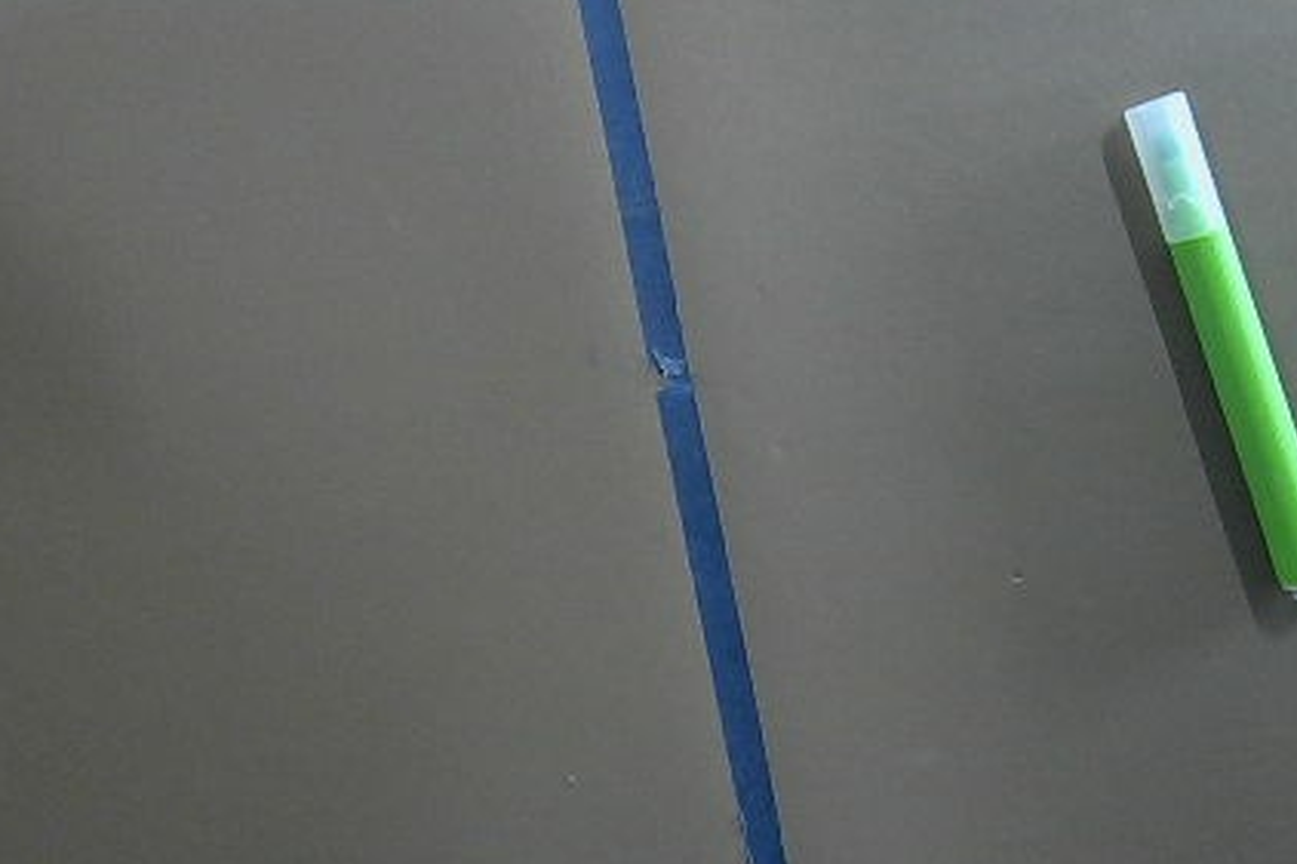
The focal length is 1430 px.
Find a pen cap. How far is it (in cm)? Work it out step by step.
Location: (1169, 146)
Edge pixels: (1153, 99), (1196, 234)
Span in pixels = sqrt((1196 - 1153)^2 + (234 - 99)^2) = 142 px
Physical span ≈ 3.6 cm
Depth = focal length * physical span / span in pixels = 1430 * 3.6 / 142 = 36.3 cm
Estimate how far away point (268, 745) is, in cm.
36.5
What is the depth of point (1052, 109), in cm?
36.3
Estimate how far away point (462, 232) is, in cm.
36.2
